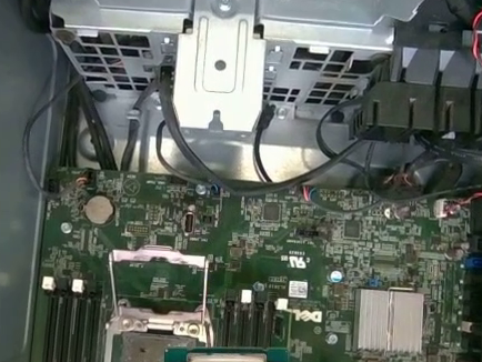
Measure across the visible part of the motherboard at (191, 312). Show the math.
Actual size ≈ 30.2 cm
Opposite edges: (35, 312), (461, 314)
Size in the image = √((461 - 35)² + (314 - 312)²) = 426 px
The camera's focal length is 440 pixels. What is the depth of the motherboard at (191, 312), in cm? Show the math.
Distance from the camera = focal length × actual size / size in the image = 440 × 30.2 / 426 = 31.2 cm
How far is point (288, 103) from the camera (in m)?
0.330
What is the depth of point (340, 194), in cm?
31.6
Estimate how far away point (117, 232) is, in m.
0.316
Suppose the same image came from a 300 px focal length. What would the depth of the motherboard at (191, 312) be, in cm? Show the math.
Distance from the camera = focal length × actual size / size in the image = 300 × 30.2 / 426 = 21.3 cm
